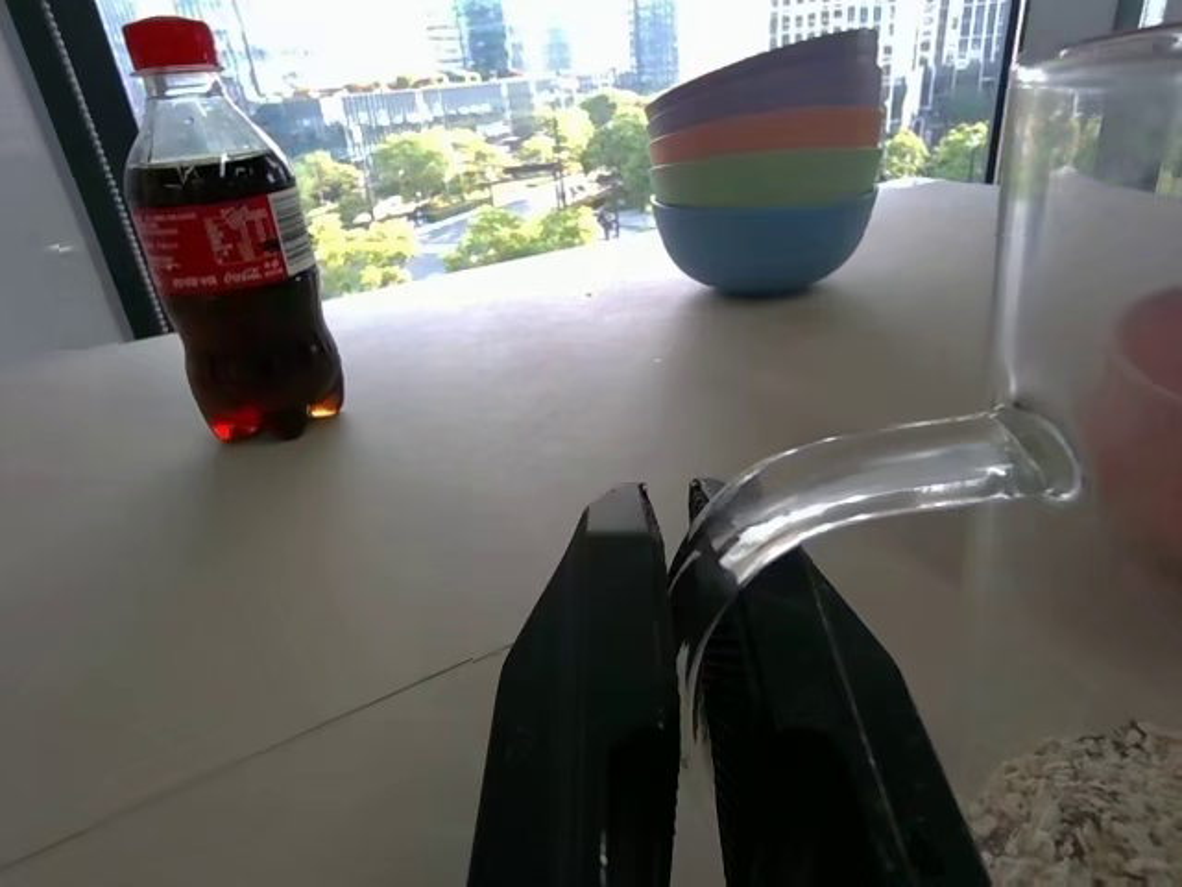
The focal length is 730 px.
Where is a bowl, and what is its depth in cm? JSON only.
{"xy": [772, 176], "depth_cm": 37.2}
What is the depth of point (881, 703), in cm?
6.2
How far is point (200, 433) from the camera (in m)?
0.312
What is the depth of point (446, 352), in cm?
38.3
